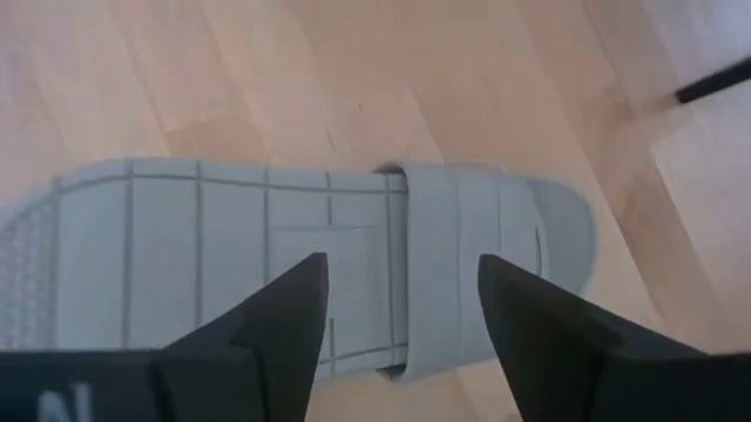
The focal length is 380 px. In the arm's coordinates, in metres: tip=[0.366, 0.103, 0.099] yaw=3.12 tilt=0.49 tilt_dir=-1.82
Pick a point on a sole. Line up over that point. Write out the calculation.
Sole: pixel (223, 258)
Spot straight below the gripper: (384, 268)
Error right in the picture ≈ -0.065 m
Error up in the picture ≈ 0.005 m
Picture right, in the arm's axes = (cos(yaw), sin(yaw)) = (cos(3.12), sin(3.12)) = (-1.000, 0.022)
Picture up, in the arm's axes = (-sin(yaw), cos(yaw)) = (-0.022, -1.000)
Move = error right * picture right + error up * picture up = -0.065 * (-1.000, 0.022) + 0.005 * (-0.022, -1.000) = (0.065, -0.006) m
Goal = tip + move = (0.366, 0.103) + (0.065, -0.006) = (0.431, 0.097) m
Distance to move = sqrt(0.065^2 + (-0.006)^2) = 0.065 m
Lined up before moving (within 0.02 m)? 0.065 >= 0.02, so no
